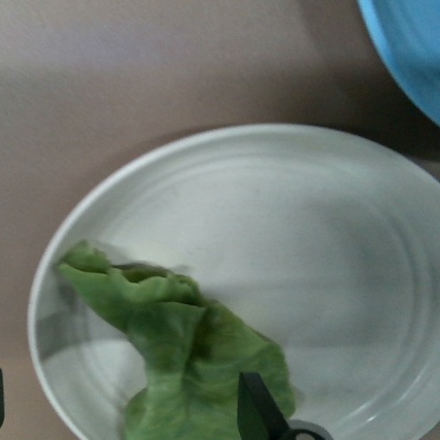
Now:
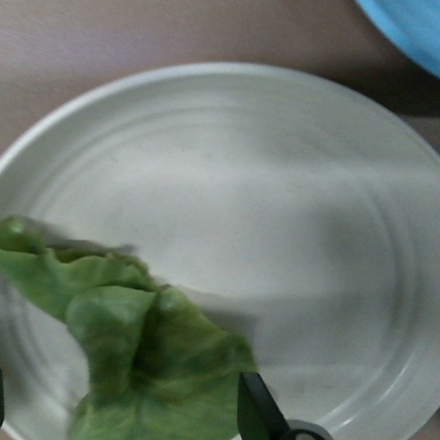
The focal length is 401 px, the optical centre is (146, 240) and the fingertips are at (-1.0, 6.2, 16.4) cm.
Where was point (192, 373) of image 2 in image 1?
[235, 377]
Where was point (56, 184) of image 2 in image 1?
[123, 214]
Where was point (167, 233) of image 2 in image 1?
[217, 256]
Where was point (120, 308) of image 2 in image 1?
[175, 321]
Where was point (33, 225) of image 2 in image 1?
[102, 247]
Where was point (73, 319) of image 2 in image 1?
[134, 330]
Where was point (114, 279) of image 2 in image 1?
[171, 296]
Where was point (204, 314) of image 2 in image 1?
[247, 326]
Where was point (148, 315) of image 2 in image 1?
[199, 327]
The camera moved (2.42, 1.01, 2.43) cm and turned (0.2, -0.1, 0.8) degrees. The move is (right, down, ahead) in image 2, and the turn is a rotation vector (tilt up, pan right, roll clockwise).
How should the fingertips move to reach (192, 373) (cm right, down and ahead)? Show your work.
Match in image 1: (235, 377)
Lens distortion: small
Without the rotation = (235, 377) rotated by (-0.2, 0.1, -0.8) degrees = (238, 377)
Disparity in x = 238 − 192 = 46 px
Pixels from centre = 238 − 146 = 92 px
Depth = (focal length × move right − pixels from centre × move ahead) / disparity = (401 × 2.42 − 92 × 2.43) / 46 = (970.42 − 223.56) / 46 = 746.86 / 46 = 16.2 cm
Right of the camera = (x − centre x) × depth / focal length = (192 − 146) × 16.2 / 401 = 1.9 cm
Down from the camera = (y − centre y) × depth / focal length = (373 − 240) × 16.2 / 401 = 5.4 cm
From the fingertips = (right, down, depth) − fingertips = (1.9, 5.4, 16.2) − (-1.0, 6.2, 16.4) = (2.9, -0.8, -0.2) cm
If I closed now, would that point be between the fingertips? maybe
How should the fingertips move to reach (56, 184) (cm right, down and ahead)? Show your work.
Match in image 1: (123, 214)
Lens distortion: small
Without the rotation = (123, 214) rotated by (-0.2, 0.1, -0.8) degrees = (123, 216)
Disparity in x = 123 − 56 = 67 px
Pixels from centre = 123 − 146 = -23 px
Depth = (focal length × move right − pixels from centre × move ahead) / disparity = (401 × 2.42 − (-23) × 2.43) / 67 = (970.42 − (-55.89)) / 67 = 1026.31 / 67 = 15.3 cm
Right of the camera = (x − centre x) × depth / focal length = (56 − 146) × 15.3 / 401 = -3.4 cm
Down from the camera = (y − centre y) × depth / focal length = (184 − 240) × 15.3 / 401 = -2.1 cm
From the fingertips = (right, down, depth) − fingertips = (-3.4, -2.1, 15.3) − (-1.0, 6.2, 16.4) = (-2.4, -8.3, -1.1) cm
If I closed now, would that point be between the fingertips? no
